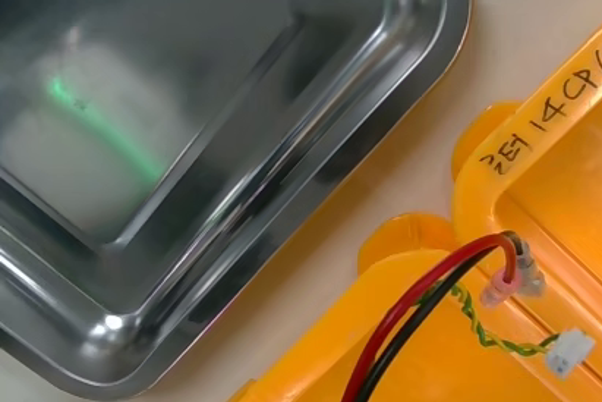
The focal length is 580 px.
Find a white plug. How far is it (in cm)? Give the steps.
Pixel: (570, 349)
Edge pixels: (550, 369), (585, 334)
Size in pixels = sqrt((585 - 550)^2 + (369 - 334)^2) = 49 px
Actual size: about 1.7 cm
Depth = focal length * actual size / size in pixels = 580 * 1.7 / 49 = 20.1 cm
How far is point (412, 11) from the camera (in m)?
0.22
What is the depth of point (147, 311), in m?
0.28
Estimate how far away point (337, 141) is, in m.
0.22
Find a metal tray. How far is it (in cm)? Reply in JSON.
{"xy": [191, 21], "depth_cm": 23.3}
